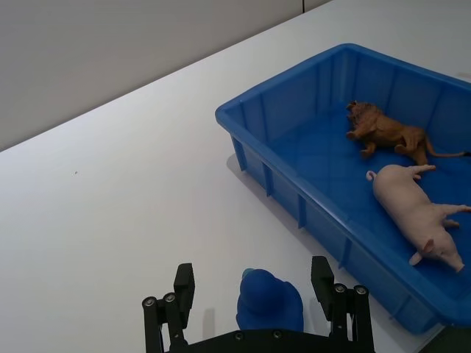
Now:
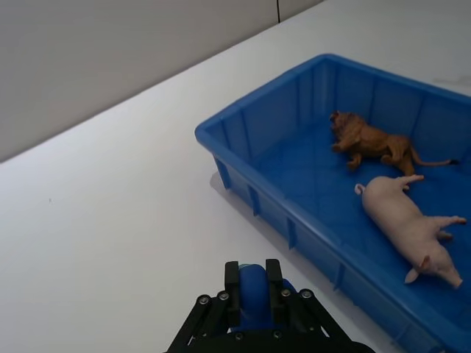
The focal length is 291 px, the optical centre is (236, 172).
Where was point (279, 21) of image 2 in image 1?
[303, 11]
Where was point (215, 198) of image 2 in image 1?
[231, 178]
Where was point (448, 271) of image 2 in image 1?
[451, 255]
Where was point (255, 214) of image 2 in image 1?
[268, 195]
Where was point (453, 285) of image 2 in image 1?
[455, 269]
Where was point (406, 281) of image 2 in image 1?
[410, 263]
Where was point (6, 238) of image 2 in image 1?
[37, 204]
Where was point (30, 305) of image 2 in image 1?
[59, 264]
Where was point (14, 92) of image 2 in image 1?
[47, 70]
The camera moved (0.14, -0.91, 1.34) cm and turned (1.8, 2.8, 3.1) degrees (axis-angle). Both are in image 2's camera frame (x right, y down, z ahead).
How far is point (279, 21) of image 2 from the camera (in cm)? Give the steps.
In image 1: (303, 11)
Lens distortion: small
Without the rotation = (303, 11) rotated by (-1.8, -2.8, -3.1) degrees = (279, 21)
Parallax in x = 279 - 279 = 0 px, too small to triangulate
Depth ~ 57.6 cm
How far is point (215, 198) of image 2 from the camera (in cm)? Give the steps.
In image 1: (231, 178)
Lens distortion: small
Without the rotation = (231, 178) rotated by (-1.8, -2.8, -3.1) degrees = (217, 188)
Parallax in y = 188 - 198 = -10 px
Pixels from centre = 188 - 172 = 16 px
Depth = (focal length * move down - pixels from centre * move ahead) / parallax = (291 * (-0.91) - 16 * 1.34) / (-10) = (-264.81 - 21.44) / (-10) = -286.25 / (-10) = 28.6 cm
